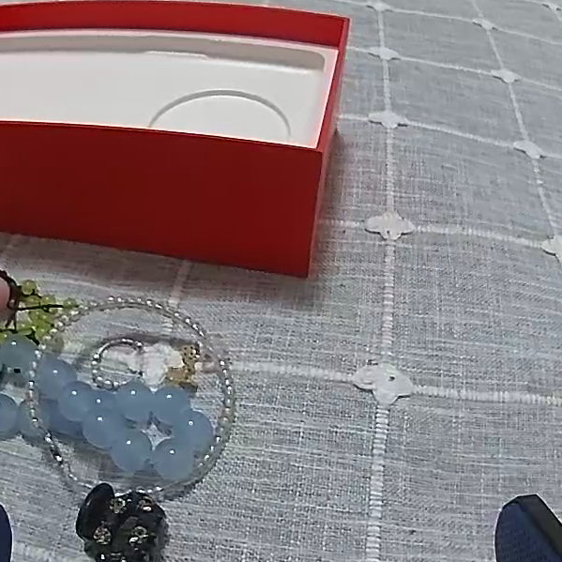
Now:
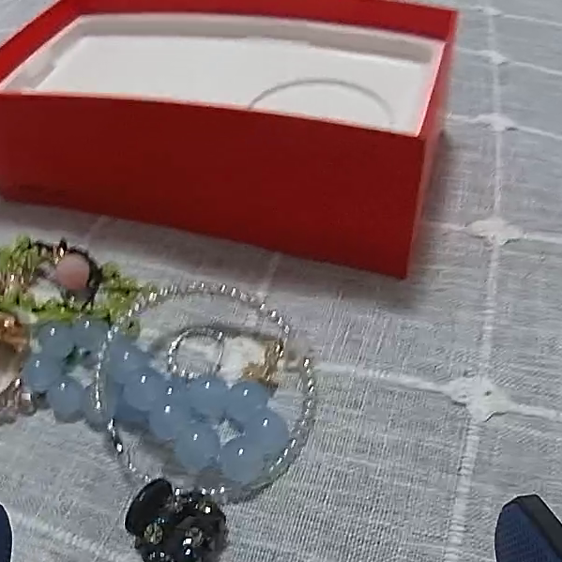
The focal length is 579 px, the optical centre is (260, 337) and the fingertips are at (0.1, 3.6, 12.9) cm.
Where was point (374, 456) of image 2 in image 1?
[293, 445]
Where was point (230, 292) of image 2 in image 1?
[145, 302]
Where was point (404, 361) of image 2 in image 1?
[312, 355]
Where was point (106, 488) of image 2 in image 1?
[49, 498]
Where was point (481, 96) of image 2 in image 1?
[372, 93]
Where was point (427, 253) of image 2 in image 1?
[326, 251]
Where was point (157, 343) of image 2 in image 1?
[80, 356]
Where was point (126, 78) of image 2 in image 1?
[30, 97]
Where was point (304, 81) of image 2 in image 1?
[203, 93]
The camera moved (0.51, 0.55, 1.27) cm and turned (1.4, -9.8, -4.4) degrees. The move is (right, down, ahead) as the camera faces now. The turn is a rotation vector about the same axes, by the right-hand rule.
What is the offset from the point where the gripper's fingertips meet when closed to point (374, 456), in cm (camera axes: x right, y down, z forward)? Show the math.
In image 1: (293, 445)
Lens distortion: too large to triangulate
Depth by eye ≈ 15.0 cm
Right of the camera = (x - centre x) × depth / focal length = (374 - 260) × 15.0 / 579 = 3.0 cm
Down from the camera = (y - centre y) × depth / focal length = (456 - 337) × 15.0 / 579 = 3.1 cm
Offset = (right, down, depth) - fingertips = (3.0, 3.1, 15.0) - (0.1, 3.6, 12.9) = (2.9, -0.5, 2.1) cm
Between the fingers? no
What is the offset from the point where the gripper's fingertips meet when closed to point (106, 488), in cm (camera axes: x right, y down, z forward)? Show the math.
In image 1: (49, 498)
Lens distortion: too large to triangulate
Depth by eye ≈ 15.3 cm
Right of the camera ≈ -4.3 cm
Down from the camera ≈ 4.2 cm
Offset = (right, down, depth) - fingertips = (-4.3, 4.2, 15.3) - (0.1, 3.6, 12.9) = (-4.4, 0.6, 2.4) cm
Between the fingers? no
